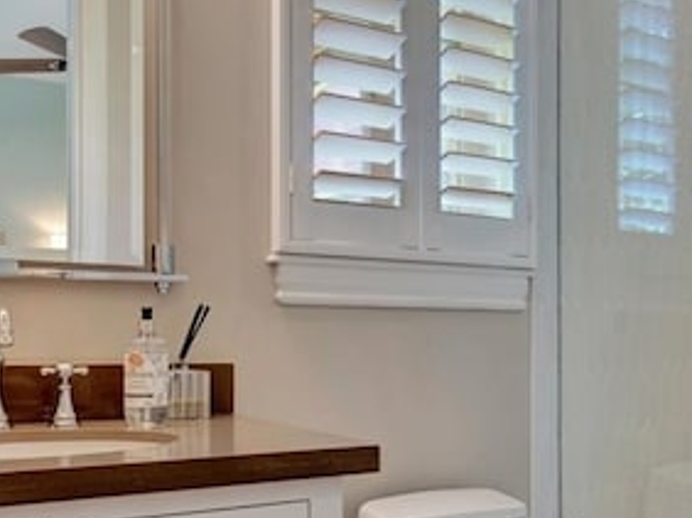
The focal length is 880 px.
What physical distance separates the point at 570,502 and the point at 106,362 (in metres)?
1.20

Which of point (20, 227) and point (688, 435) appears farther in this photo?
point (688, 435)

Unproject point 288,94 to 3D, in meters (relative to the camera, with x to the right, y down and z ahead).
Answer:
(-0.11, -0.33, 1.82)

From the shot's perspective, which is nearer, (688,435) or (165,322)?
(165,322)

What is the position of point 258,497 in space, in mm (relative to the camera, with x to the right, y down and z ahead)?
(-114, 317, 1158)

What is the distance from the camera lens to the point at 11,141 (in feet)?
5.29

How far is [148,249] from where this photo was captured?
1694 mm

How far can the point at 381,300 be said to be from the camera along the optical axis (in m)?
1.91

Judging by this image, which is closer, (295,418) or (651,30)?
(295,418)

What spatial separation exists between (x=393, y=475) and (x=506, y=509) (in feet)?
0.86

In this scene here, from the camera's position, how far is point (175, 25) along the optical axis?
1772 mm

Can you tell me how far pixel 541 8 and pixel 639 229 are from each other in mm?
603

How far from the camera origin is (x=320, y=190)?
6.05ft

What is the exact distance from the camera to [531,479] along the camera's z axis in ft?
6.95

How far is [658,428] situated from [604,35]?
1.00m

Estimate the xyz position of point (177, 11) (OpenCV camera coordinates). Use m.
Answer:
(-0.32, -0.47, 1.78)

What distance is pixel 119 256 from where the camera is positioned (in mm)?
1671

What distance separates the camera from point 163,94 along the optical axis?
174cm

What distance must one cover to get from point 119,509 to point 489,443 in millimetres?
1175

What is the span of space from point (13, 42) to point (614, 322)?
1.44 meters

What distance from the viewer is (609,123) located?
220 centimetres
